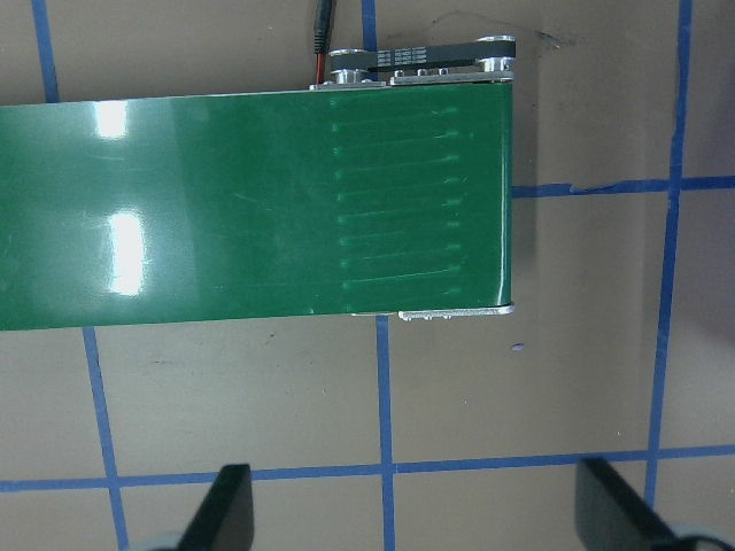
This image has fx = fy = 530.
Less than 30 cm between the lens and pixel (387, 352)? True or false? False
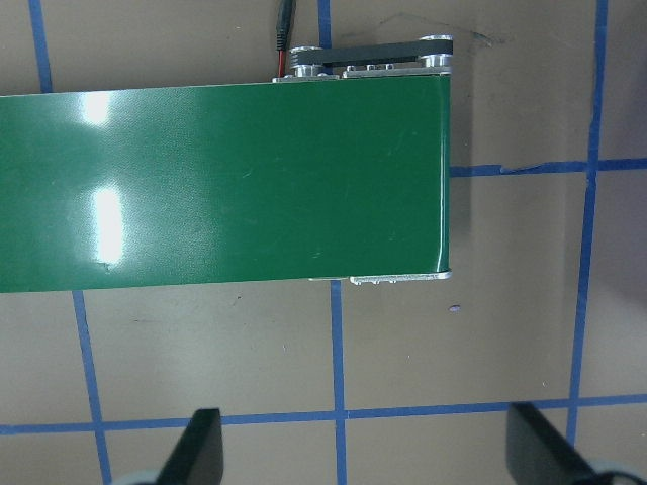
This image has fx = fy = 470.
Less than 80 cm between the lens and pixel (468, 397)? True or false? True
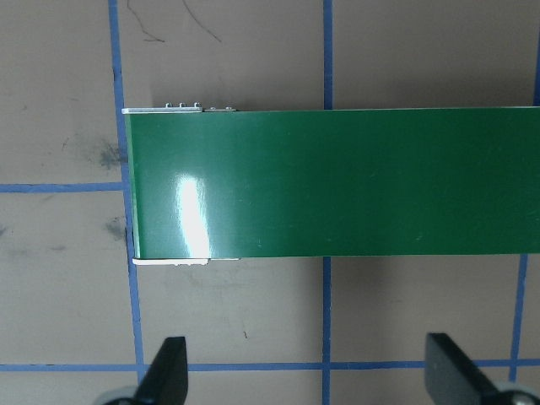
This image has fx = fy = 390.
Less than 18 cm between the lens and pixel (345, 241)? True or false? False
